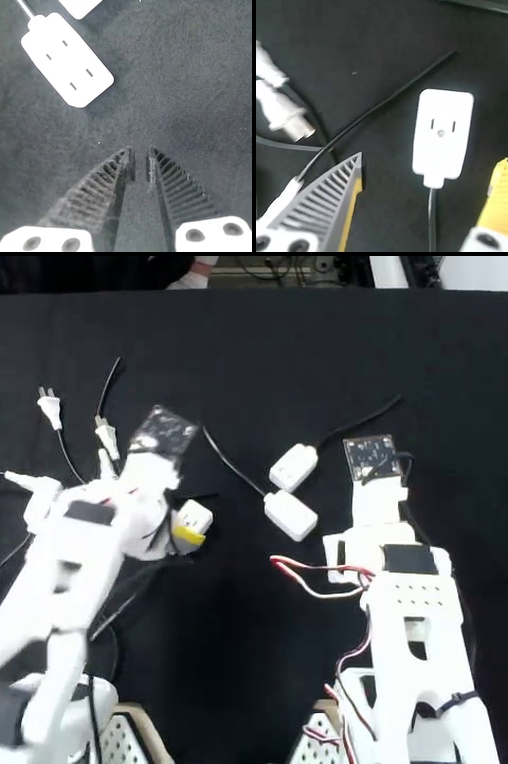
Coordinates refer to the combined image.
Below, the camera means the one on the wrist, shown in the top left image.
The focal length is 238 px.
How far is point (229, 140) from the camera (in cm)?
15.9
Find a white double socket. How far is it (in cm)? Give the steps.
Location: (66, 60)
Opposite edges: (36, 65), (76, 32)
Size in pixels = √((76 - 36)² + (65 - 32)²) = 52 px
Actual size ≈ 3.1 cm
Distance = focal length · actual size / size in pixels = 238 · 3.1 / 52 = 14.2 cm
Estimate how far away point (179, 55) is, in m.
0.153
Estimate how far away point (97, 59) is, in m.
0.140
